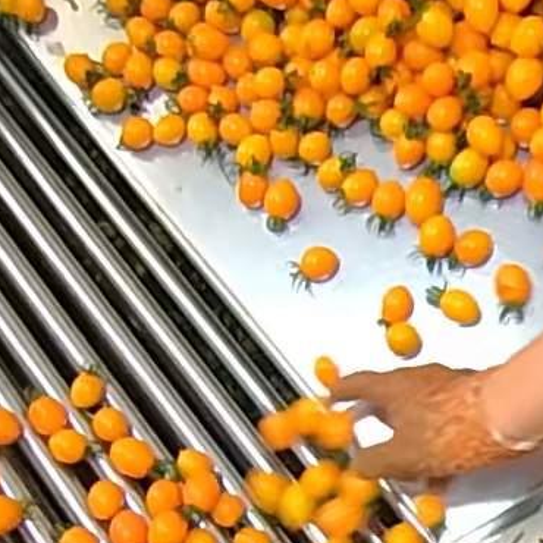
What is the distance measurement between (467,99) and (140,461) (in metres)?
0.34

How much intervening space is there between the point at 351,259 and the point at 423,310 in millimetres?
68

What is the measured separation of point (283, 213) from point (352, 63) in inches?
4.64

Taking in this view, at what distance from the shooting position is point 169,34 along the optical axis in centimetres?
69.9

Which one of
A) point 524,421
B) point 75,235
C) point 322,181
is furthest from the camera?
point 75,235

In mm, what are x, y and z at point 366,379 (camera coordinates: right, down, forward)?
(57, 65, 530)

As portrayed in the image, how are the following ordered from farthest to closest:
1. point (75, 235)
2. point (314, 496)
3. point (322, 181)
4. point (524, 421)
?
point (75, 235)
point (322, 181)
point (314, 496)
point (524, 421)

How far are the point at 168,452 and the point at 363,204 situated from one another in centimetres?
22.9

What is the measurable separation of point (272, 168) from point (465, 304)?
0.19 m

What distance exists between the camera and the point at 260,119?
0.67 metres

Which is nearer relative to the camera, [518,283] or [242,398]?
[518,283]

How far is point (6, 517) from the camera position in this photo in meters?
0.58

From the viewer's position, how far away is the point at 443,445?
17.67 inches

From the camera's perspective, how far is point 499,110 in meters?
0.64

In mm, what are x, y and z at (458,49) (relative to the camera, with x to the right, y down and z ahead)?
(131, -154, 627)

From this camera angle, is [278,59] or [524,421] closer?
[524,421]

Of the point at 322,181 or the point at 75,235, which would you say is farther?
the point at 75,235

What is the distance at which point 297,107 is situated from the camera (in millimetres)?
672

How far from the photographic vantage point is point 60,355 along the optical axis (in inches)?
26.46

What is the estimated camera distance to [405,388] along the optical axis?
0.50 meters

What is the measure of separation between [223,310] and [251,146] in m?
0.13

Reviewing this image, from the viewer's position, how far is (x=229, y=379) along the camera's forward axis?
69.4 centimetres

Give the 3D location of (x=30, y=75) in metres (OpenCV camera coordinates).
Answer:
(-0.215, -0.174, 0.823)
